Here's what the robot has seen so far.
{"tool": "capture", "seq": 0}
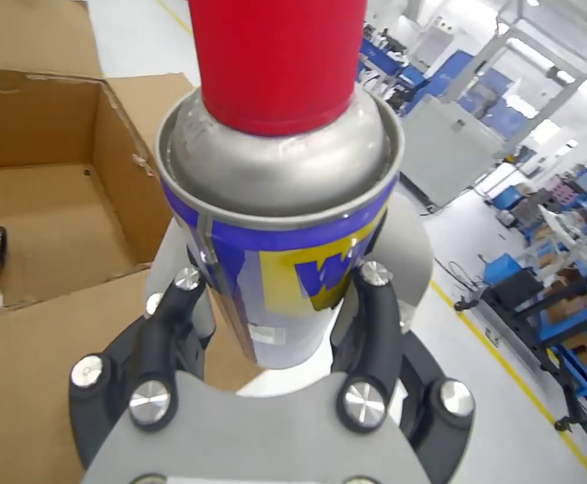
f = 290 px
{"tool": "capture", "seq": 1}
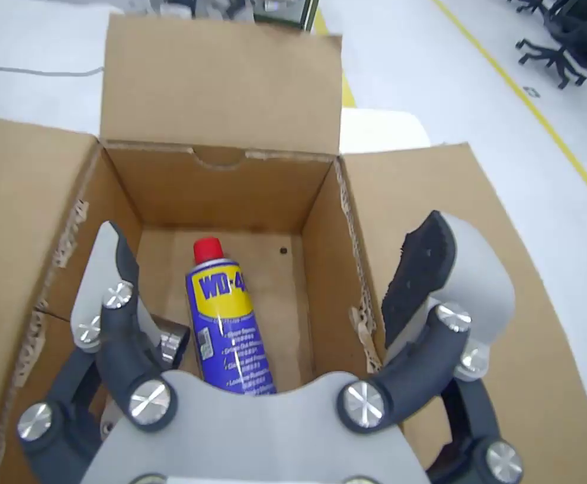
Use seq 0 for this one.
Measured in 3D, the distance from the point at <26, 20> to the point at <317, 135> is 0.478 meters.
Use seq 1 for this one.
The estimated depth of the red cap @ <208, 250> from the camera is 0.314 meters.
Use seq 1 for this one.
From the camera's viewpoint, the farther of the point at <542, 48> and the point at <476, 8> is the point at <476, 8>.
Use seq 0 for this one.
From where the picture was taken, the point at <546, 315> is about 2.535 meters away.
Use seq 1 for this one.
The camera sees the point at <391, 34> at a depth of 2.028 meters.
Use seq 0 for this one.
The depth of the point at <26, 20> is 0.279 meters.
